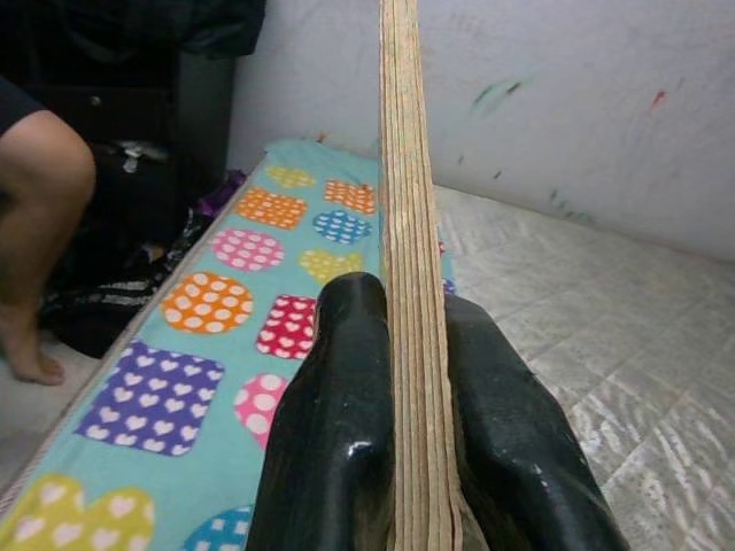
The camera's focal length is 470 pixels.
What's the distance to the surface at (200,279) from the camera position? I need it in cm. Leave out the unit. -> 70.6
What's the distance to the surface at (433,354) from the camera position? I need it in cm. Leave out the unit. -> 7.0
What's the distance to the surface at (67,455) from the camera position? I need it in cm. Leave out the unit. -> 43.6
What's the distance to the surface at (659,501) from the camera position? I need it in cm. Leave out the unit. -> 58.2
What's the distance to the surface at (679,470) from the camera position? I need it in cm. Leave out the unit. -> 63.6
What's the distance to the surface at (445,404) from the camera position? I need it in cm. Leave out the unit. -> 6.6
